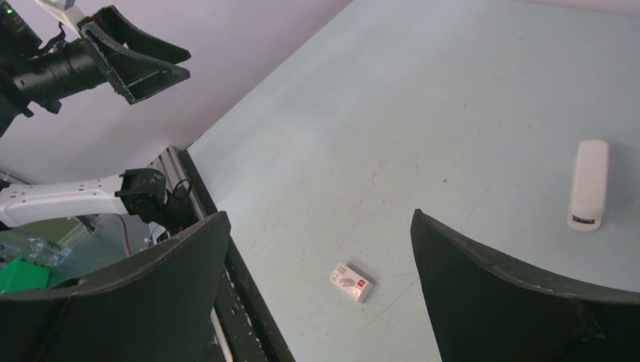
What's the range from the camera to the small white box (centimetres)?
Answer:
43.8 centimeters, roughly.
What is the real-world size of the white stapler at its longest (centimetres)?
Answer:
It measures roughly 10.7 centimeters.
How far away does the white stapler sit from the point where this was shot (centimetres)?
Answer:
Looks like 34.8 centimeters.
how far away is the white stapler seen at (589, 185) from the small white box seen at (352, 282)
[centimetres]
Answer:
I'd say 29.5 centimeters.
